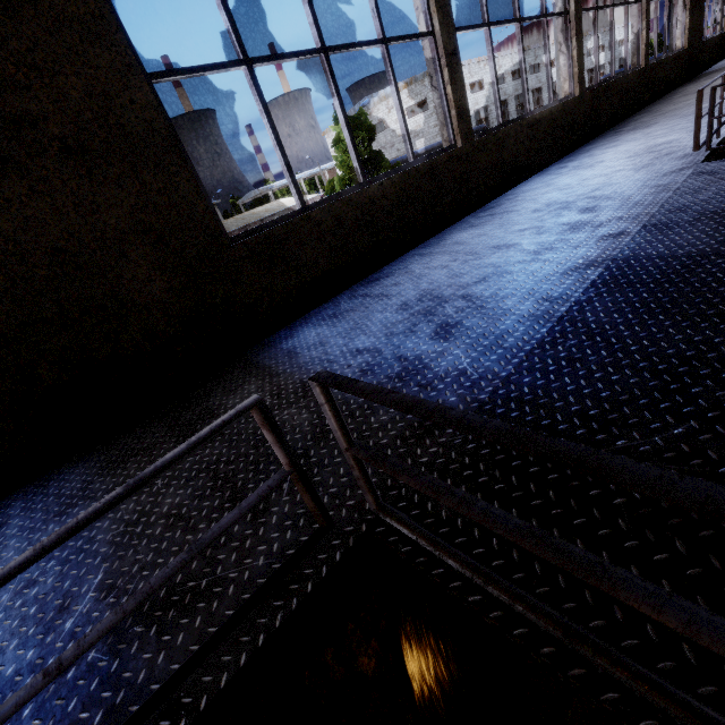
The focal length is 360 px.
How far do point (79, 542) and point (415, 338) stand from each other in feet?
7.26

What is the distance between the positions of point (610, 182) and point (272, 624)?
5.39m

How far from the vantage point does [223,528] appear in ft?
3.27

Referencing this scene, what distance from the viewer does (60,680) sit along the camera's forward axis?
1.23m

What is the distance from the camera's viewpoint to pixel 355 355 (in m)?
2.62

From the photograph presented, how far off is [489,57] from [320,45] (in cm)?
320

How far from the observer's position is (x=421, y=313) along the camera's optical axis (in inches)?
113

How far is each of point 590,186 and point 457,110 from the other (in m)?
2.04

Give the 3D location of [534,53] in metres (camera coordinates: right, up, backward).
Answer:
(21.41, 38.51, -45.22)

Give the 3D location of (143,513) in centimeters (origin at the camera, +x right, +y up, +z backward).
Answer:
(-113, -78, -186)

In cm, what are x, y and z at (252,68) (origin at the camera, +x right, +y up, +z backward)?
(-99, 264, -325)

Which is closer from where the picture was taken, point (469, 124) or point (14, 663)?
point (14, 663)

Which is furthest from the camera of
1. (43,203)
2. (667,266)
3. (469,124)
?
(469,124)

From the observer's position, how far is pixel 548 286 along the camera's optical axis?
2.52m

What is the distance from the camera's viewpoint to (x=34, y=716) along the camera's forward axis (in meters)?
1.15

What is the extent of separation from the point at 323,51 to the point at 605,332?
12.6ft

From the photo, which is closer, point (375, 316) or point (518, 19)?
point (375, 316)

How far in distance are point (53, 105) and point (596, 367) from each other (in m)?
3.66

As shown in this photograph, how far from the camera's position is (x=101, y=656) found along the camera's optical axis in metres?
1.25

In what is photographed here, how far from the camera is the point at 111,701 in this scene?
1.11 m

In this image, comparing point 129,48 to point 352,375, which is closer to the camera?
point 352,375

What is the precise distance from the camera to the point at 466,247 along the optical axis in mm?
4023

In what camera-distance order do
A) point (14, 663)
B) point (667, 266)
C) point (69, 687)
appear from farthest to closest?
point (667, 266) > point (14, 663) > point (69, 687)
